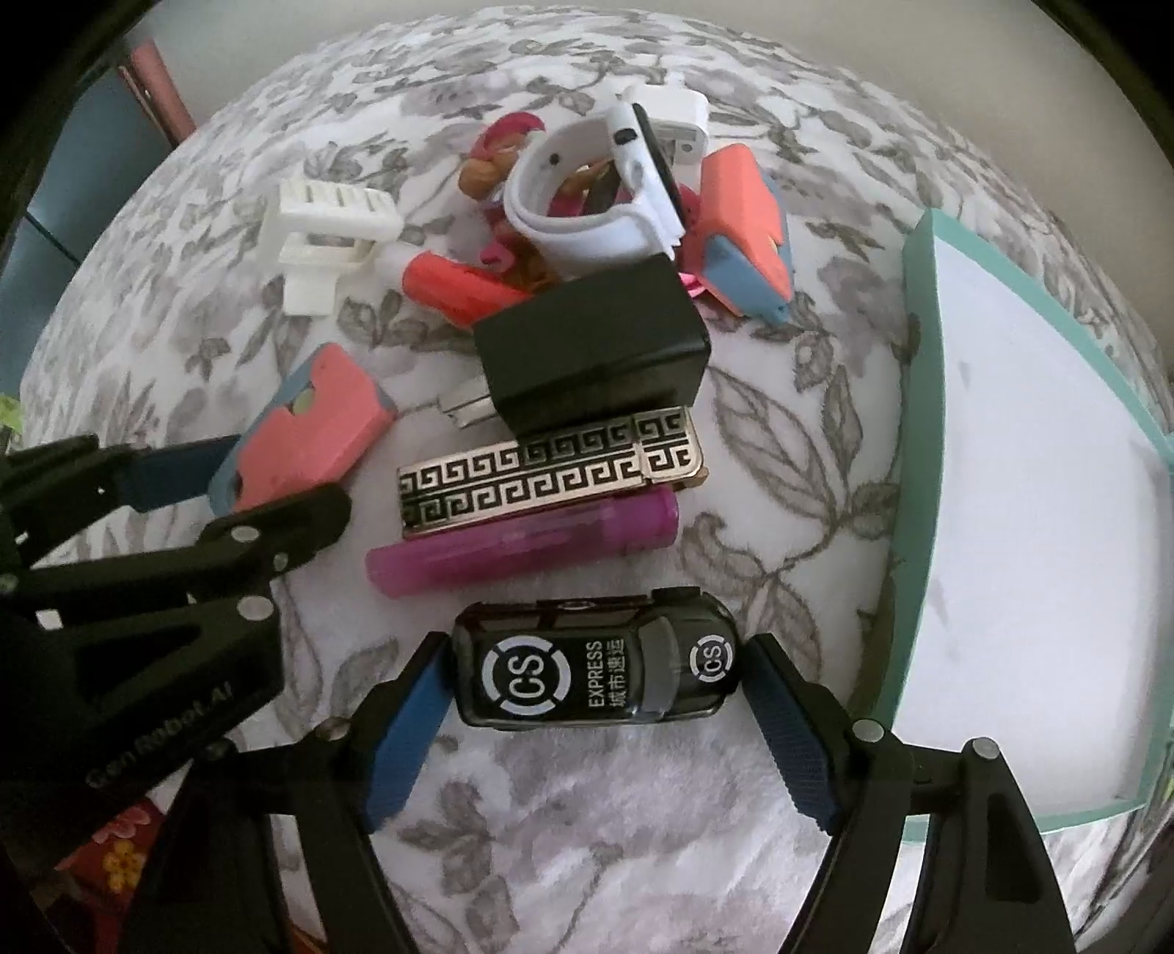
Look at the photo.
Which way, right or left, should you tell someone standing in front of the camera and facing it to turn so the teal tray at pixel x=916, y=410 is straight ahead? left
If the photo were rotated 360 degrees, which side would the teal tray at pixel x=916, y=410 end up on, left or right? right
